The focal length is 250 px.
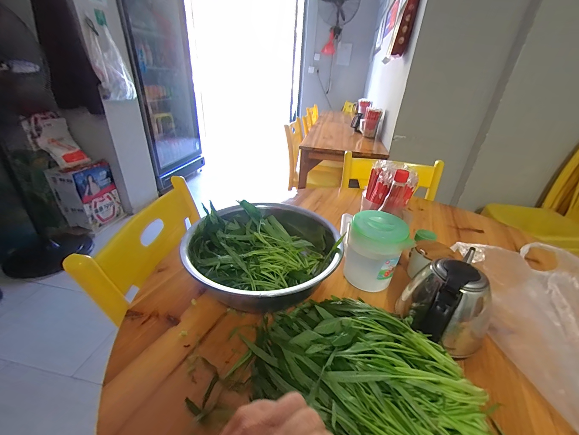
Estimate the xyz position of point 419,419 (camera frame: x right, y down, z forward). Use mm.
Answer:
(135, 211, 262)

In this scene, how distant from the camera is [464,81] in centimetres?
126.5

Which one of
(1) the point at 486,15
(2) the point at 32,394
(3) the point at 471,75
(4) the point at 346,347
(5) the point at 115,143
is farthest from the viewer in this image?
(5) the point at 115,143

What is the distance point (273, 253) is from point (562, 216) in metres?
1.724

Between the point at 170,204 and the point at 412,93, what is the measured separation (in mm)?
1326

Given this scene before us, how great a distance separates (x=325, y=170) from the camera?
1.809 m

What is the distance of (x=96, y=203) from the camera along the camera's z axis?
1.543m

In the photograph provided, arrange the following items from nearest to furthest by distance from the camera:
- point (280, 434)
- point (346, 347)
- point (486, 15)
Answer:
point (280, 434) < point (346, 347) < point (486, 15)

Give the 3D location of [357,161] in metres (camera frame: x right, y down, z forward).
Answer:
(0.293, -0.239, 1.077)

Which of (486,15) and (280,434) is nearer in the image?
(280,434)

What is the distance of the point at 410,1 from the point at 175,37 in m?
1.556

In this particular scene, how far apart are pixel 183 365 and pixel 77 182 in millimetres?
1506

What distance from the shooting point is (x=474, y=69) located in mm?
1220

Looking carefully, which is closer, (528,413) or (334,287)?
(528,413)

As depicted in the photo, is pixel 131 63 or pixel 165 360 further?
pixel 131 63

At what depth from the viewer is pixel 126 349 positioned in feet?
1.287

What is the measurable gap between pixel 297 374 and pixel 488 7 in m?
1.573

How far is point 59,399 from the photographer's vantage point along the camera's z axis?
93.2cm

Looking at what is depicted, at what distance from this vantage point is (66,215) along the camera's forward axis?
1447 mm

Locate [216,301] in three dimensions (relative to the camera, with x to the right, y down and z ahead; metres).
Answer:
(-0.143, 0.163, 0.489)

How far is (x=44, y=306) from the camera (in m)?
1.101

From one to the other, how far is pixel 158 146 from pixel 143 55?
56.1cm

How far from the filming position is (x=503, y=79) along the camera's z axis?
1.196 meters
